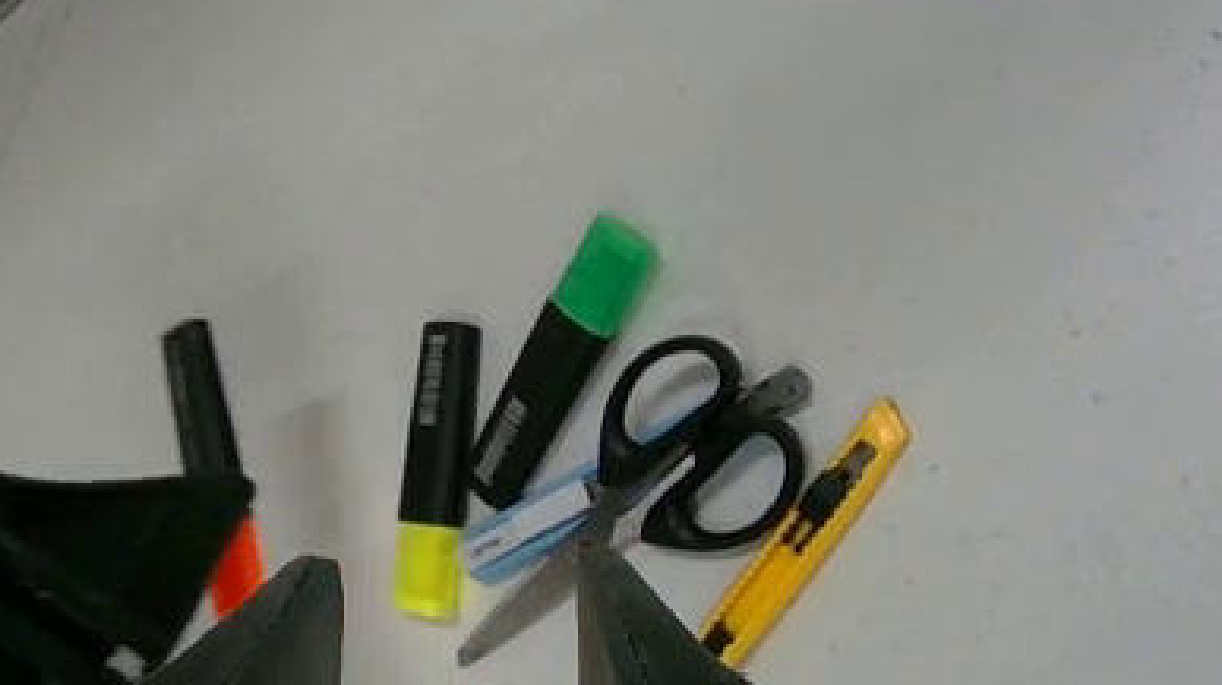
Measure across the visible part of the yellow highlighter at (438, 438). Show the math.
Real size: about 10.4 cm
Edge pixels: (423, 616), (449, 324)
Apparent size = sqrt((449 - 423)^2 + (616 - 324)^2) = 293 px
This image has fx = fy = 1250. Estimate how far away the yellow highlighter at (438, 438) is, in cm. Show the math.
Depth = focal length * real size / apparent size = 1250 * 10.4 / 293 = 44.4 cm
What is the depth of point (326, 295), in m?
0.510
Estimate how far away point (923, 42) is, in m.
0.345
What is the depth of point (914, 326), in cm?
34.1
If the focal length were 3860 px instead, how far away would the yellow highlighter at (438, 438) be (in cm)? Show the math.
Depth = focal length * real size / apparent size = 3860 * 10.4 / 293 = 137.0 cm
